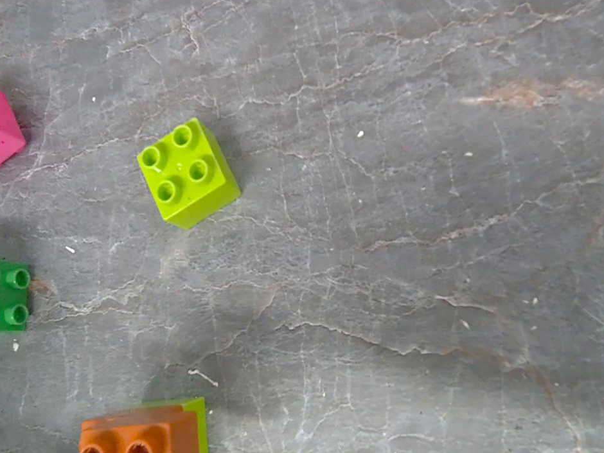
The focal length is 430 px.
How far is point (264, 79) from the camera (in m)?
0.20
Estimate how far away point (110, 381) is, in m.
0.20
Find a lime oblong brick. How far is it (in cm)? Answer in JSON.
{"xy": [186, 170], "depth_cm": 18.3}
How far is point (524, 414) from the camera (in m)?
0.17
